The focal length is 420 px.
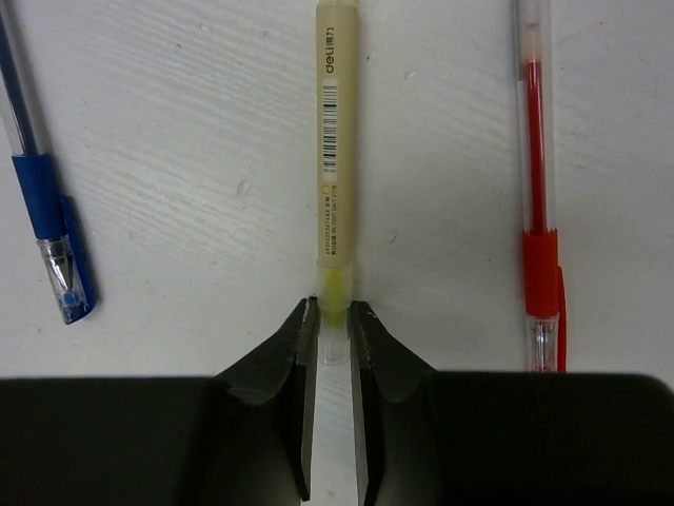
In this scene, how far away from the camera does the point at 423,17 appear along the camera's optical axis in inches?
4.49

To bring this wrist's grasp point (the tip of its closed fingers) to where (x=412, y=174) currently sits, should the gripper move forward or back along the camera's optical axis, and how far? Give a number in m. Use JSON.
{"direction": "back", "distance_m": 0.018}

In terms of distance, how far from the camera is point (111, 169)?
14.0 cm

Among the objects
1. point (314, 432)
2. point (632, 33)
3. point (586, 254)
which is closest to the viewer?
point (632, 33)

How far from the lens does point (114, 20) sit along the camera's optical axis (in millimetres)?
122

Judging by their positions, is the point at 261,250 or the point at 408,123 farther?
the point at 261,250

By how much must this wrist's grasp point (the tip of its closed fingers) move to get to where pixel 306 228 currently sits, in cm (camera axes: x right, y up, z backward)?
(-0.9, 2.9, 0.8)

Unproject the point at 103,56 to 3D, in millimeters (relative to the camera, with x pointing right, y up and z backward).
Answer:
(-71, 60, -126)

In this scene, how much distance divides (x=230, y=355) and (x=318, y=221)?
71 mm

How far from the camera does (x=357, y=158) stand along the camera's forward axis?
0.429 ft

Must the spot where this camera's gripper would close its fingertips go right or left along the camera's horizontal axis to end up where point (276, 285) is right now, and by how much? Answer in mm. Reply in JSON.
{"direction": "left", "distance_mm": 21}

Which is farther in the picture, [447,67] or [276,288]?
[276,288]

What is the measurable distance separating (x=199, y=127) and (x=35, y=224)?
0.069 meters

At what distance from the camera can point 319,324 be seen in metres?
0.143

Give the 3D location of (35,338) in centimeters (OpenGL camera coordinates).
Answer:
(-12.6, -3.7, -17.3)

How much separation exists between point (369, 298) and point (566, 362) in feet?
0.251

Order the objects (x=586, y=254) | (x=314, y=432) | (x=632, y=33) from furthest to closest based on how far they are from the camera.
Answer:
(x=314, y=432)
(x=586, y=254)
(x=632, y=33)

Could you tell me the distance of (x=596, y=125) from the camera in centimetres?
12.0

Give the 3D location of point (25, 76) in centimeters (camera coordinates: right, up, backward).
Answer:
(-9.8, 5.6, -13.1)

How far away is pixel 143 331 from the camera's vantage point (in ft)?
0.542

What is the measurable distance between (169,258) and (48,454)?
5.03 inches

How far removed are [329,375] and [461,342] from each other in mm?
53

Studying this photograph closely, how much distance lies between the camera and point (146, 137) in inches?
5.31

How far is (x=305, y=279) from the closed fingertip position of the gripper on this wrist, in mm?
14

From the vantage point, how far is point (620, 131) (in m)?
0.120

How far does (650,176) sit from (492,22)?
0.067 m
